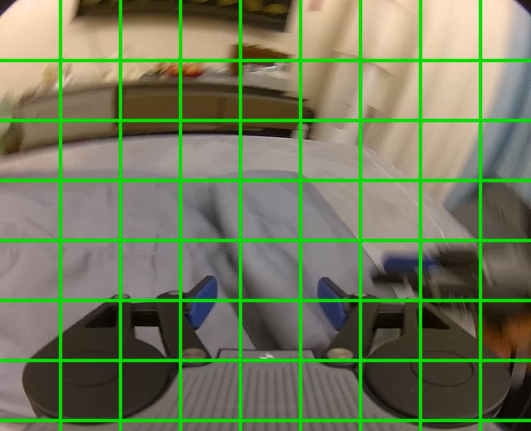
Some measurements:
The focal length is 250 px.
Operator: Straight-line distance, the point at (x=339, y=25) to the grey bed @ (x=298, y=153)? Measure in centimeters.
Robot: 174.4
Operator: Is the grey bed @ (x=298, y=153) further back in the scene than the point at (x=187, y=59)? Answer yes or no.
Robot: No.
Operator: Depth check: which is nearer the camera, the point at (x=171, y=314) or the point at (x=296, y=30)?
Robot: point at (x=171, y=314)
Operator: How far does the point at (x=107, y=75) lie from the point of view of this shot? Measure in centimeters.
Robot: 104.3
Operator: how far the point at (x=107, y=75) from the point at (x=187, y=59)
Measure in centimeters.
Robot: 53.4
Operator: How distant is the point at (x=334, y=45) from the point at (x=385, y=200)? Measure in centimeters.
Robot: 179.0
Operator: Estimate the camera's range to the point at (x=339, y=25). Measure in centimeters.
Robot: 143.0
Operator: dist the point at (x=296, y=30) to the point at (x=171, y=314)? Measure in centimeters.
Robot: 199.4
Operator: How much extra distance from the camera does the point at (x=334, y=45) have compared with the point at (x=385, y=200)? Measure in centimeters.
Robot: 106.3
